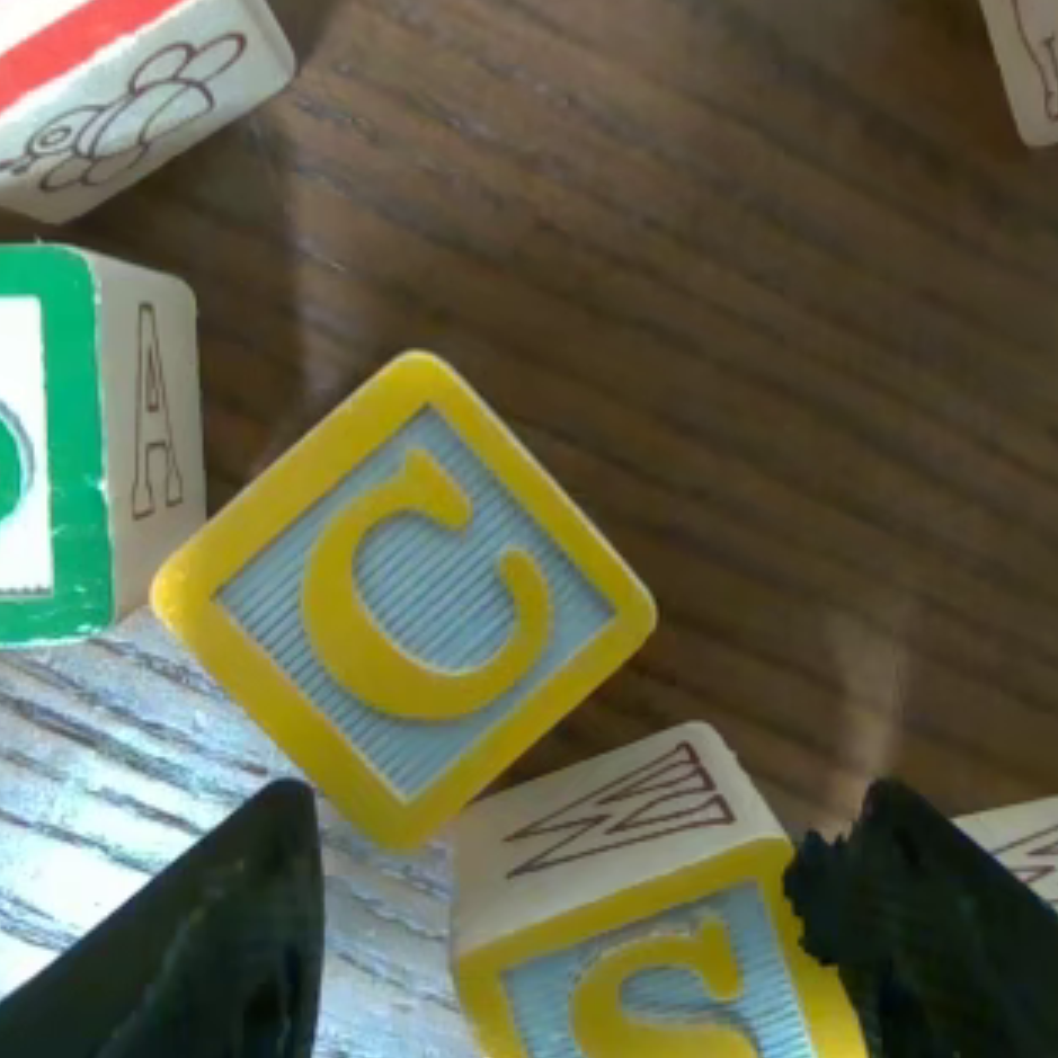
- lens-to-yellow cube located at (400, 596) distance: 3.4 inches
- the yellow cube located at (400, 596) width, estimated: 1.2 inches
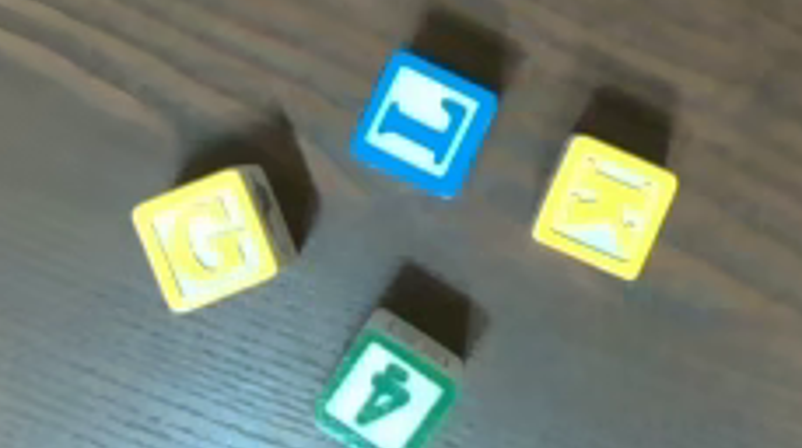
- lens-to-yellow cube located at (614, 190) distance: 11.8 inches
